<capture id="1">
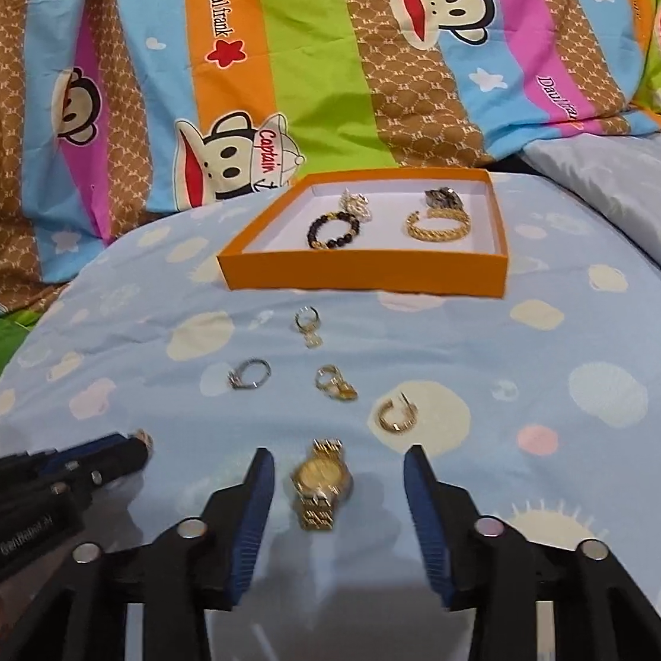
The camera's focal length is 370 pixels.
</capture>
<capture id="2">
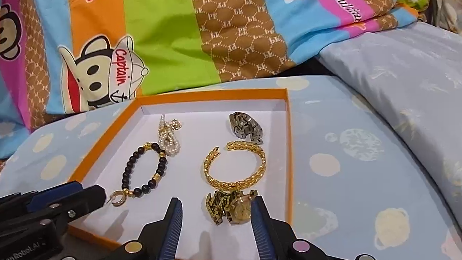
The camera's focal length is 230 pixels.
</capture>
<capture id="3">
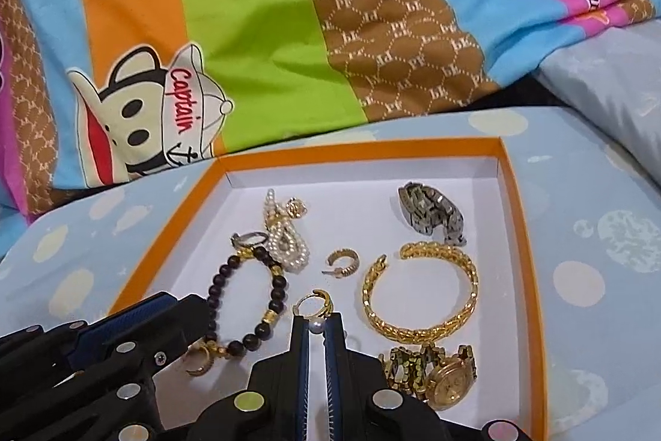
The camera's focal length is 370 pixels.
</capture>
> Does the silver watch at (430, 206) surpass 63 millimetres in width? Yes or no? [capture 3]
No
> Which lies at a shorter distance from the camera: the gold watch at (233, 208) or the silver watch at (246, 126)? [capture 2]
The gold watch
